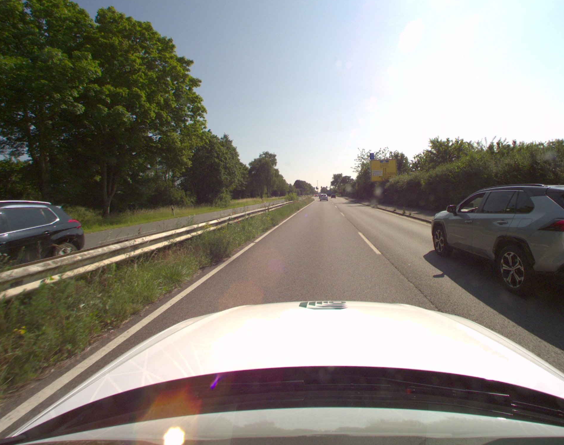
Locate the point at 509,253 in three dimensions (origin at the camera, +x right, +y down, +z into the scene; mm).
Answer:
(3454, 485, 4010)

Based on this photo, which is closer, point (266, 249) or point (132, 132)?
point (266, 249)

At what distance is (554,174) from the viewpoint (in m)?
9.04

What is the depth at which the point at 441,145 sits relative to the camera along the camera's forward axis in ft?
82.2

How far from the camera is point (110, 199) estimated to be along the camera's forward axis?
81.5ft

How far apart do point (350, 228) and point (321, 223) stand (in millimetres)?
2749

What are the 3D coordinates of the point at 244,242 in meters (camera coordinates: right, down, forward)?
(-1.08, 0.58, 9.20)

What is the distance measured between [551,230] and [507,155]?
433 inches

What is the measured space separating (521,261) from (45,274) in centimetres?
624

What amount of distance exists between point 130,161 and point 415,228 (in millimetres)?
22037

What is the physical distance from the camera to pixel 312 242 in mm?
9122

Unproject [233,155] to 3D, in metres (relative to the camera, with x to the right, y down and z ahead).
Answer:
(-8.18, -11.55, 49.96)

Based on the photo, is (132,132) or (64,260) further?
(132,132)

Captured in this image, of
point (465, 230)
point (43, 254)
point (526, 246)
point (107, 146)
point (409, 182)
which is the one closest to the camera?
point (526, 246)

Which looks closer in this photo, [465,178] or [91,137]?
[465,178]

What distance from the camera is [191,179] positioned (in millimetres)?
43287

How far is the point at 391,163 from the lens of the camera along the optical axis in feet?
123

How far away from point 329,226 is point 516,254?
916cm

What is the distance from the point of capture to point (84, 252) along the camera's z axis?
16.9 feet

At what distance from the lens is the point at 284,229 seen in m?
12.5

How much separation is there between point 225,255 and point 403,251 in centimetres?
447

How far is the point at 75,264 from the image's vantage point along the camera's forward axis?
425 centimetres

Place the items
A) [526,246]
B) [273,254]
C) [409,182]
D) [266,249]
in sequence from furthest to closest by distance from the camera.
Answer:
1. [409,182]
2. [266,249]
3. [273,254]
4. [526,246]
